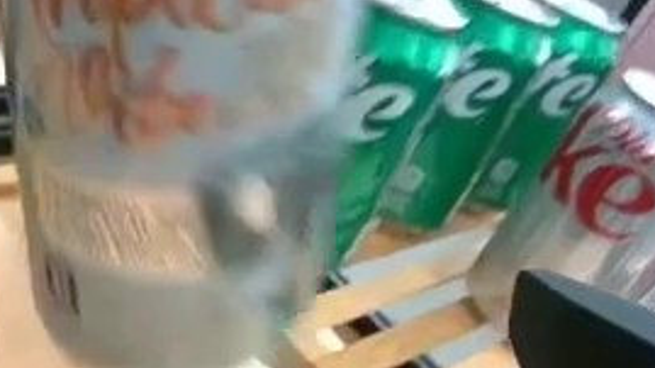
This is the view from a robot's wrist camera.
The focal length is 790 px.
Need the closer of point (71, 247) and point (595, 330) to the camera. Point (595, 330).
Find the real distance, not the image one, between point (595, 330) and point (293, 57). 5.0 cm.
Distance from camera: which is greater, point (648, 3) or point (293, 57)? Point (648, 3).
depth check: point (225, 249) beyond point (122, 25)? Yes.
